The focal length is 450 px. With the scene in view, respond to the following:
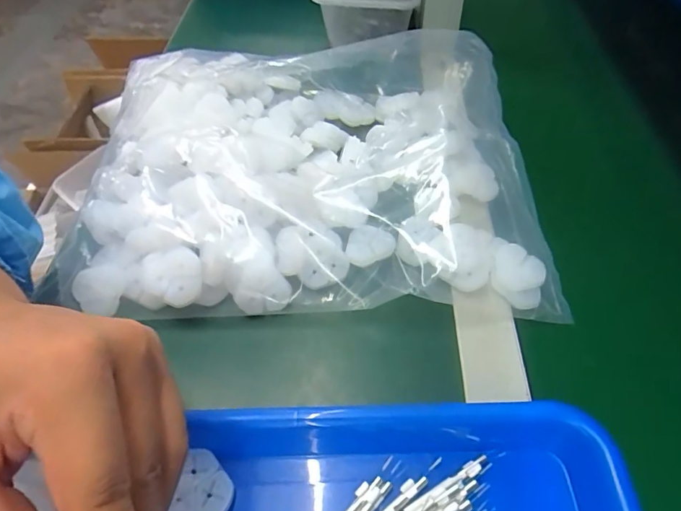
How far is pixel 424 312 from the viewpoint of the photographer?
0.30 m

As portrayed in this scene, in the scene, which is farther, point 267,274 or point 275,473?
point 267,274

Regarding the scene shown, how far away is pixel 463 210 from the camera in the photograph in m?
0.36

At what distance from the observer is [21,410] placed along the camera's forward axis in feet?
0.46

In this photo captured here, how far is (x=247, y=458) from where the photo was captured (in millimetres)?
247

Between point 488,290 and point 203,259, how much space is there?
19.7cm

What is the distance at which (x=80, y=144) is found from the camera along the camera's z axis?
0.78 m

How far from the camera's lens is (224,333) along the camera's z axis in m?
0.31

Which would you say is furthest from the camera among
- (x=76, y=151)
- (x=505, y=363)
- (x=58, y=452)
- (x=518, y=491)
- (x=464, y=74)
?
(x=76, y=151)

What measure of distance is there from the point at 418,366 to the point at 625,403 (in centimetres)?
57.6

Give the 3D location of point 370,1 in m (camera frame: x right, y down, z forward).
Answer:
(0.032, -0.260, 0.464)

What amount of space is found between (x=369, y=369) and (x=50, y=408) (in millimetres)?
204

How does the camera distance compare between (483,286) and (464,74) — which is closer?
(483,286)

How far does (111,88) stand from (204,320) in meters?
0.77

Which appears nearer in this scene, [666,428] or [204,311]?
[204,311]

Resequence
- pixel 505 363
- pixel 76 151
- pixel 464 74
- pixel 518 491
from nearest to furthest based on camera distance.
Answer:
pixel 518 491 → pixel 505 363 → pixel 464 74 → pixel 76 151

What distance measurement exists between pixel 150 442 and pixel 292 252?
0.17 meters

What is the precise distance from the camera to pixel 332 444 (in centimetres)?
24.4

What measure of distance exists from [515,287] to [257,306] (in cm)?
17.9

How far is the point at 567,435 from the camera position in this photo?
0.23 m

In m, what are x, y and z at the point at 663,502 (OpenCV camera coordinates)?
(0.478, 0.366, 0.636)

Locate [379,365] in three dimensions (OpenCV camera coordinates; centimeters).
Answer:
(2.8, 7.7, 31.0)

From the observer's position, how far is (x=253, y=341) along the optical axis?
1.017 feet
